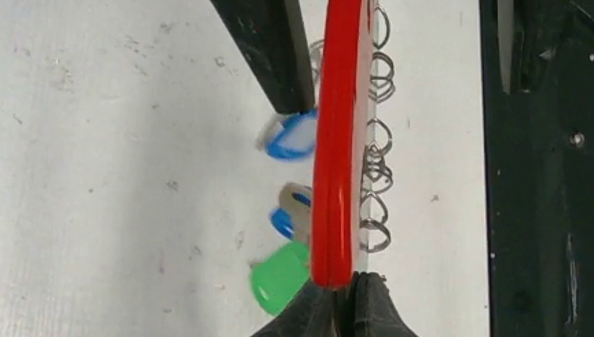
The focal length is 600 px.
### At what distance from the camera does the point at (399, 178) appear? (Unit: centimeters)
The point at (399, 178) sits about 36.1cm away.

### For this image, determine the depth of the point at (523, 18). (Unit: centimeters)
12.1cm from the camera.

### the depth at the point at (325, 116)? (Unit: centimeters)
Close to 9.7cm.

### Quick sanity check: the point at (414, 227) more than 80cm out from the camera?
no

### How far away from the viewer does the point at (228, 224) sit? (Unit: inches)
I'd say 12.6in.

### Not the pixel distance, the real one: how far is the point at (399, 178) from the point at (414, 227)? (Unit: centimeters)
Best guess: 3.2cm.

